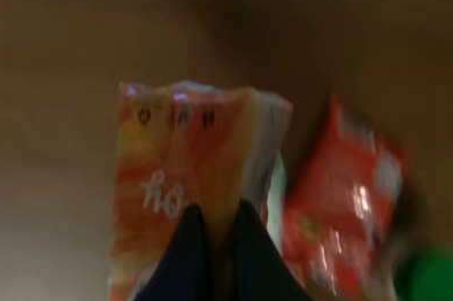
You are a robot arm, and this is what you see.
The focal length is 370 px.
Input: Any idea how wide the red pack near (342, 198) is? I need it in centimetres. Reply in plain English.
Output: The breadth of the red pack near (342, 198) is about 10.3 centimetres.
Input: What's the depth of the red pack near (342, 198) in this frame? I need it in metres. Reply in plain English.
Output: The estimated depth of the red pack near (342, 198) from the camera is 0.366 metres.
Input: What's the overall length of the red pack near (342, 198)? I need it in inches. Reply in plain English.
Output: The actual length of the red pack near (342, 198) is close to 6.3 inches.
